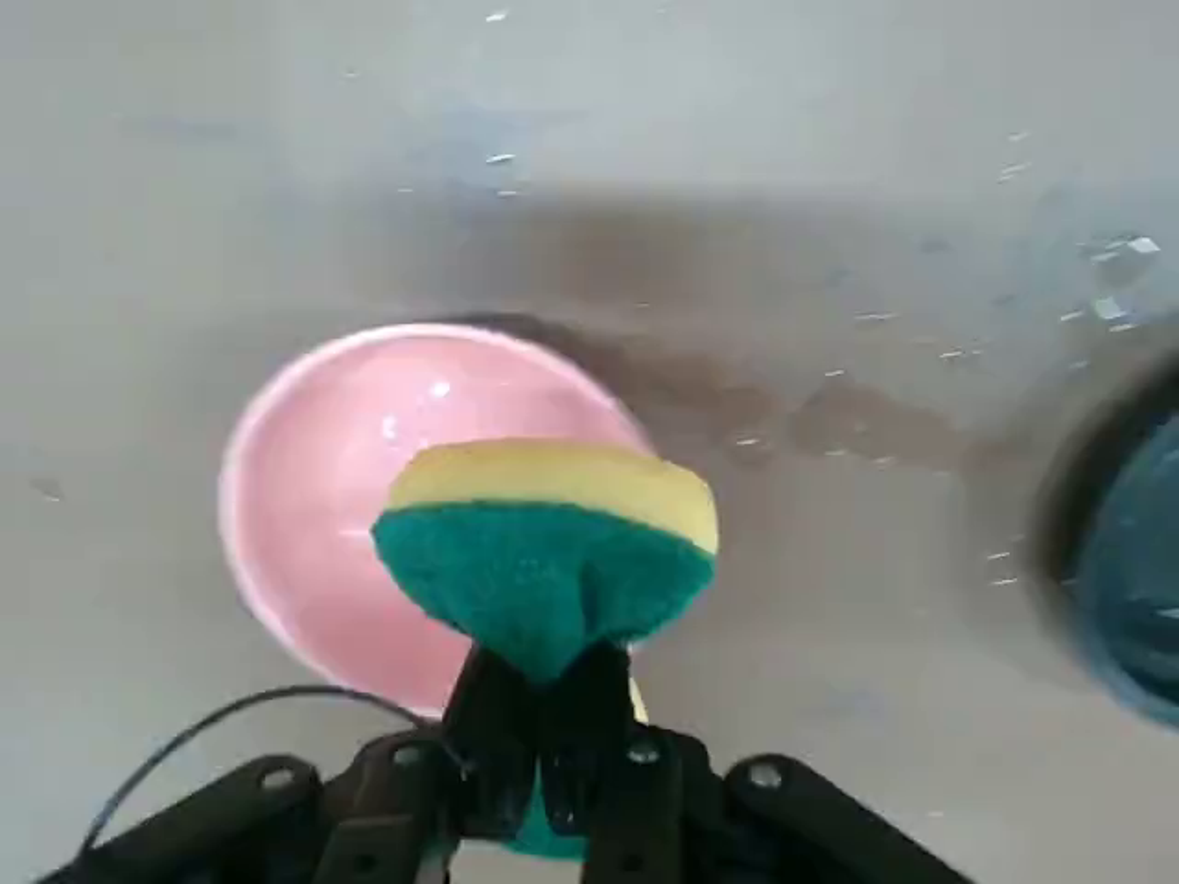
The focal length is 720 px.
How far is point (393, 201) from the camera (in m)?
0.230
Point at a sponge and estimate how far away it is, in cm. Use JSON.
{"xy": [548, 547], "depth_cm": 13.3}
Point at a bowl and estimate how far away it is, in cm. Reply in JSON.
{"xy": [350, 498], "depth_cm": 24.8}
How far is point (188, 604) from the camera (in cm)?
29.2
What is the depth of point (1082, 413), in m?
0.251
